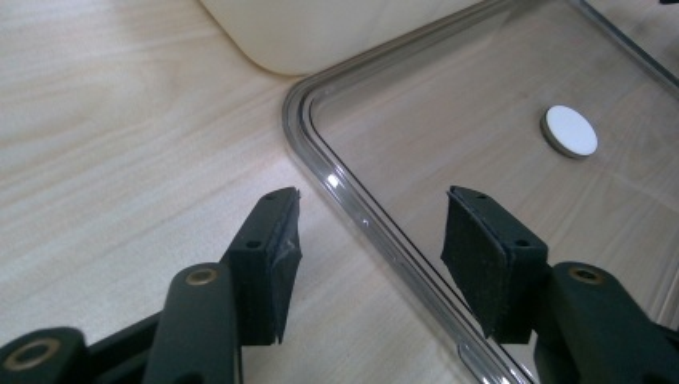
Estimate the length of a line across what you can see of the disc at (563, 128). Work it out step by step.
Real span ≈ 3.6 cm
Edges: (546, 111), (589, 154)
Span in pixels = √((589 - 546)² + (154 - 111)²) = 61 px
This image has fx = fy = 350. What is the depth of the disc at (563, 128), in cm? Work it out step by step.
Depth = focal length × real span / span in pixels = 350 × 3.6 / 61 = 20.7 cm
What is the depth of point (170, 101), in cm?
14.5
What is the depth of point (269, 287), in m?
0.072
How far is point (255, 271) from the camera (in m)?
0.071
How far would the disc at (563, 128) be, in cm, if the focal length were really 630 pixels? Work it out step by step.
Depth = focal length × real span / span in pixels = 630 × 3.6 / 61 = 37.2 cm
